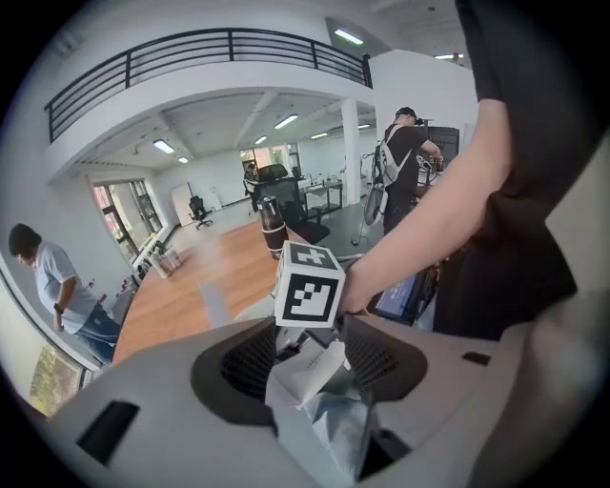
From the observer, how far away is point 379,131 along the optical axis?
2.646 metres

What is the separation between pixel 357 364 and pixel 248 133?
593.5cm

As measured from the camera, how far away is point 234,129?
330.3 centimetres

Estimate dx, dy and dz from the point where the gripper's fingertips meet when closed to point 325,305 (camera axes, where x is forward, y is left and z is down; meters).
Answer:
(0.031, -0.009, 0.008)

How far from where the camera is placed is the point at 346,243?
6.699ft

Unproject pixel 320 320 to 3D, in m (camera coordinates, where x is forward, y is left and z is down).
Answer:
(0.142, -0.013, 0.079)

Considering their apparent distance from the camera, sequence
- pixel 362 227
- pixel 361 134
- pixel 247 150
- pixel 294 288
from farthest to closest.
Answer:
1. pixel 247 150
2. pixel 361 134
3. pixel 362 227
4. pixel 294 288

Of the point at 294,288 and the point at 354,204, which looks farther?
the point at 354,204

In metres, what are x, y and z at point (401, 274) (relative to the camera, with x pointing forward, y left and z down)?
(0.156, -0.113, 0.034)

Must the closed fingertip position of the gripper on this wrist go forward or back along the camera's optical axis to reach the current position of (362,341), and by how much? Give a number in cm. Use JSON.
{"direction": "back", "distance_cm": 4.2}

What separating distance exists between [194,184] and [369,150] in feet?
23.582

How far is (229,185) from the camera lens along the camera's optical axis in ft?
18.725

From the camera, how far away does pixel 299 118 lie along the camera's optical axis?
3654 millimetres

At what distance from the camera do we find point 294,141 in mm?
4935

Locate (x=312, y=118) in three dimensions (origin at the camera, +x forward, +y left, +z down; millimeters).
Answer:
(3741, -111, -4087)

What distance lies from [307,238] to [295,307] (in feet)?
4.080

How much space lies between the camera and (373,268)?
16.7cm

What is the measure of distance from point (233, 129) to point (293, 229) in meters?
4.194

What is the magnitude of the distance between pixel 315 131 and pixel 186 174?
561.9 centimetres

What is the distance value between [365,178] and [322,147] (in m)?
2.191

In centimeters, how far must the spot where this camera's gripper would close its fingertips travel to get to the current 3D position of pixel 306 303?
2.8

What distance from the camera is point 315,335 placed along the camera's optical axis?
0.167 metres

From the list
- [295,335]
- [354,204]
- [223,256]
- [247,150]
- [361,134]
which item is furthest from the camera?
[247,150]

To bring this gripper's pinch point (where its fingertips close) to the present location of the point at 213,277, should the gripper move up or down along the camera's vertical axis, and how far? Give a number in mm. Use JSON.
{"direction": "down", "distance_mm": 84}

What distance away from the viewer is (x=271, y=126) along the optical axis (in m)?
3.842

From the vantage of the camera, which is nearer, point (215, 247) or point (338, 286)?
point (338, 286)

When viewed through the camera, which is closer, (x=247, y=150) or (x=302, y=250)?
(x=302, y=250)
